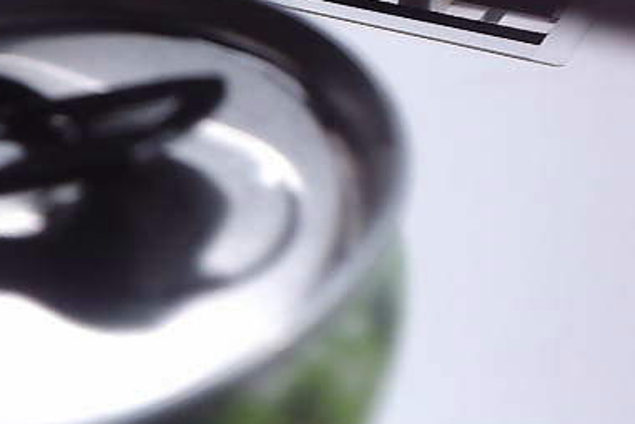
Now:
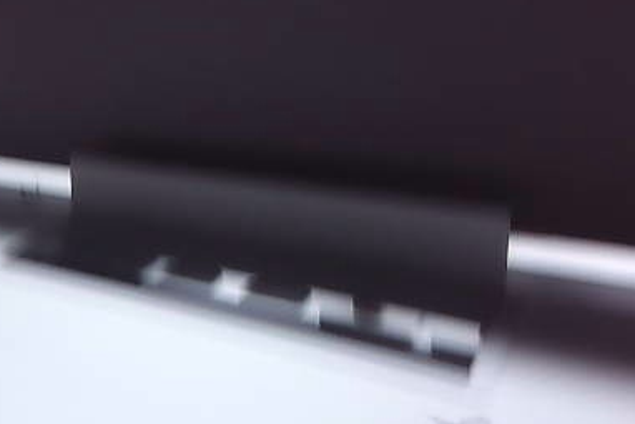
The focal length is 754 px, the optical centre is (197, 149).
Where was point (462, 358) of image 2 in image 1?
[536, 31]
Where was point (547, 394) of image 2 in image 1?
[631, 67]
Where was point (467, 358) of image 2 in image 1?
[542, 31]
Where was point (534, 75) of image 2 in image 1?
out of view
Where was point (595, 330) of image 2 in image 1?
out of view
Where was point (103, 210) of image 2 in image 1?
out of view
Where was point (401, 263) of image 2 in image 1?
out of view
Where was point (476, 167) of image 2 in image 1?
out of view
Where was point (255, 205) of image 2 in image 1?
out of view
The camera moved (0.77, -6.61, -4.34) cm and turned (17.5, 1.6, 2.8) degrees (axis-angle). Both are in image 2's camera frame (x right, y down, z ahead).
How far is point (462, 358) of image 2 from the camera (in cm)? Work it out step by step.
Same point in image 1: (536, 31)
Lens distortion: small
Without the rotation = (536, 31) rotated by (-17.5, -1.6, -2.8) degrees = (509, 247)
Shift in y = 247 - 358 = -111 px
Pixels from centre = 247 - 149 = 98 px
Depth = (focal length * move down - pixels from centre * move ahead) / shift = (754 * (-6.61) - 98 * (-4.34)) / (-111) = (-4983.94 - (-425.32)) / (-111) = -4558.62 / (-111) = 41.1 cm
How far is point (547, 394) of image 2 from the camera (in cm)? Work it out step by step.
Same point in image 1: (631, 67)
Lens distortion: small
Without the rotation = (631, 67) rotated by (-17.5, -1.6, -2.8) degrees = (608, 278)
Shift in y = 278 - 394 = -116 px
Pixels from centre = 278 - 149 = 129 px
Depth = (focal length * move down - pixels from centre * move ahead) / shift = (754 * (-6.61) - 129 * (-4.34)) / (-116) = (-4983.94 - (-559.86)) / (-116) = -4424.08 / (-116) = 38.1 cm
